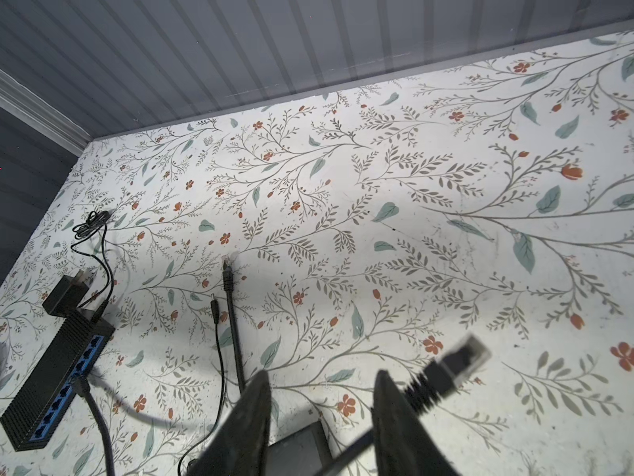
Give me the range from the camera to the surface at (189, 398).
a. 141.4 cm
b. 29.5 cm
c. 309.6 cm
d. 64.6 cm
b
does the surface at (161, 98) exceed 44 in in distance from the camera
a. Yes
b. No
b
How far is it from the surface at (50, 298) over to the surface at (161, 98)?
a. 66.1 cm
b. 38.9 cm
b
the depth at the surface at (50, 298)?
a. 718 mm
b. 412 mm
b
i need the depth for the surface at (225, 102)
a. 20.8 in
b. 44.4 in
a
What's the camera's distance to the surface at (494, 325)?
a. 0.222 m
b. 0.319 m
a
